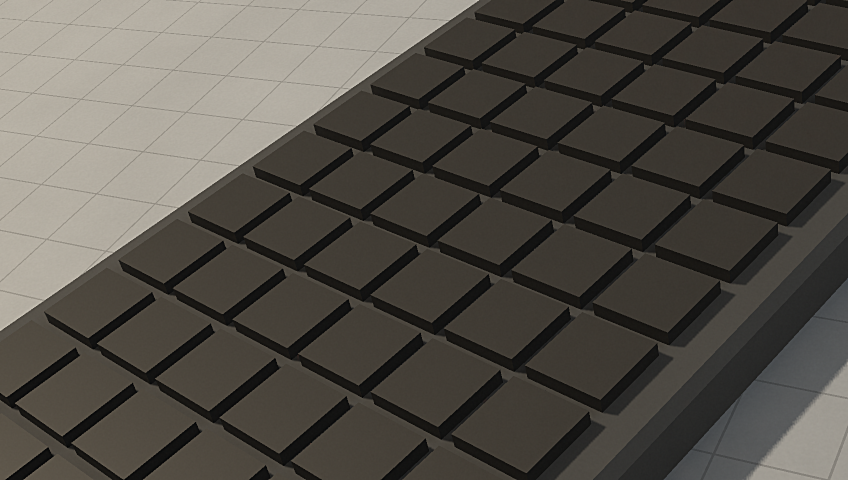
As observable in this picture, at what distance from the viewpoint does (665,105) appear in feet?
0.926

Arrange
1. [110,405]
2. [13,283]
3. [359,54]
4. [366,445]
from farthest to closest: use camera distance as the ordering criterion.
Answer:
[359,54] → [13,283] → [110,405] → [366,445]

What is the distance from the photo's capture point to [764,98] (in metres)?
0.277

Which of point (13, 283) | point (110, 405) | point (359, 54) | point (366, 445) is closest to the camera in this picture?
point (366, 445)

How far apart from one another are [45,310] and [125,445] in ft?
0.162

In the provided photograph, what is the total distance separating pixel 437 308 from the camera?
0.243 meters

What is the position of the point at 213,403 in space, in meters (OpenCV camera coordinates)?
(-0.037, 0.029, 0.234)

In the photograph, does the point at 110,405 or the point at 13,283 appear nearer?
the point at 110,405

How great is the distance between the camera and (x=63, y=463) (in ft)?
0.751

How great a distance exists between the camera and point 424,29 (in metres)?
0.370

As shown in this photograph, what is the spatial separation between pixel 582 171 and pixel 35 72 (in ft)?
0.654

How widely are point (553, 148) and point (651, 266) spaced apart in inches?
2.01

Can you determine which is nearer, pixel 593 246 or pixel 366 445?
pixel 366 445

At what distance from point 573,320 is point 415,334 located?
0.028 m

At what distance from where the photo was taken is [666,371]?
0.222 metres

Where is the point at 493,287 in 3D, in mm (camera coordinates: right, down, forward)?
(13, 9, 244)

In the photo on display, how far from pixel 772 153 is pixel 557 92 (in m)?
0.057

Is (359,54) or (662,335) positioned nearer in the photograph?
(662,335)

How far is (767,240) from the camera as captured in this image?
24.2cm

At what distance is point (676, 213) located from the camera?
0.832 feet

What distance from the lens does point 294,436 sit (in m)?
0.223

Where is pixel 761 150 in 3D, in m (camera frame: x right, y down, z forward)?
(0.067, -0.018, 0.262)

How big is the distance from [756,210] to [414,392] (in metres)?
0.075
